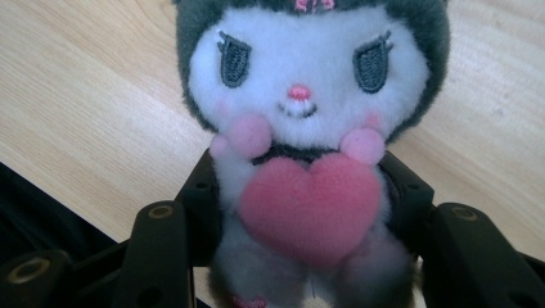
<question>To get the plush toy to the pink heart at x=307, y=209, which way does it have to go in the frame: down or up?</question>
<answer>Down</answer>
<question>I'm curious, is the pink heart narrower than 2 cm? True or false?</question>
<answer>False</answer>
